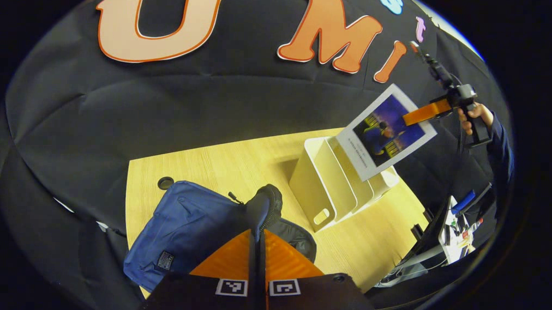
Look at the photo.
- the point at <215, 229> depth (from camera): 350 millimeters
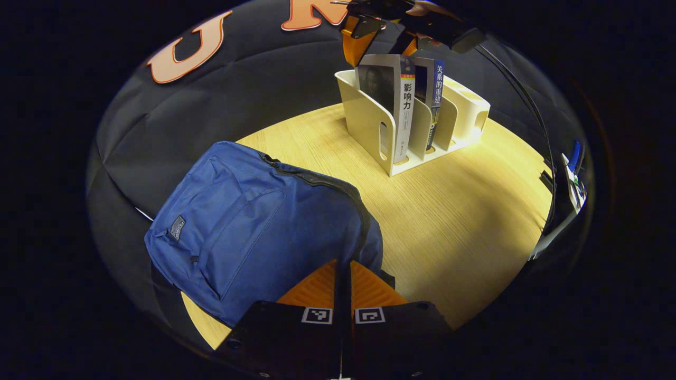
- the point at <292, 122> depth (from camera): 554 millimeters
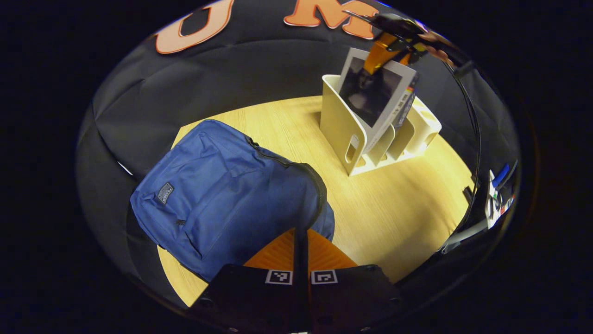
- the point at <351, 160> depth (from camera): 313 millimeters
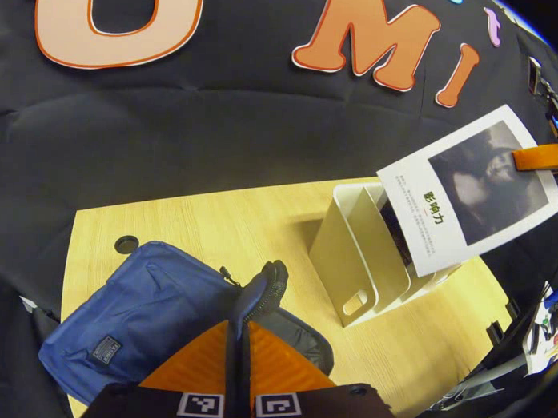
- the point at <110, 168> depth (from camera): 482 millimeters
